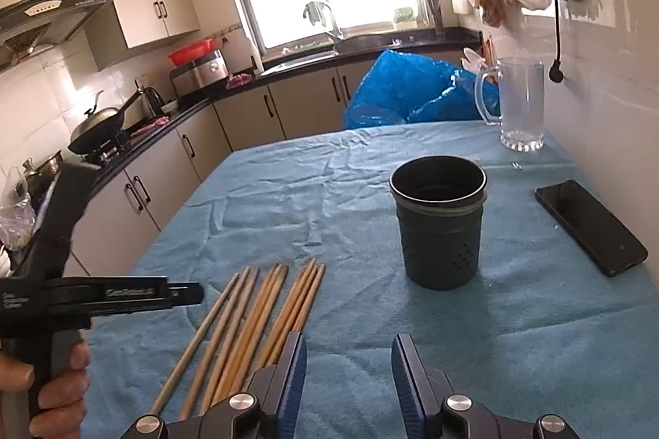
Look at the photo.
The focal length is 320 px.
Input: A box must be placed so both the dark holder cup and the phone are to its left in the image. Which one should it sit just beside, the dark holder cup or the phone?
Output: The phone.
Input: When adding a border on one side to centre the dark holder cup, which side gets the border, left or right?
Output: Right.
